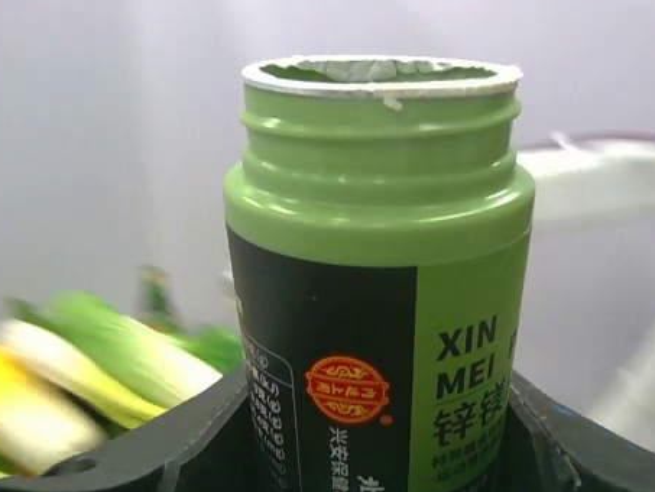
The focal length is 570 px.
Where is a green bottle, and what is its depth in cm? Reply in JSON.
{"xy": [382, 198], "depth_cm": 7.2}
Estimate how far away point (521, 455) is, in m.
0.097
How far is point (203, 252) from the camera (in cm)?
95.8
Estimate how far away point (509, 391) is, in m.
0.107
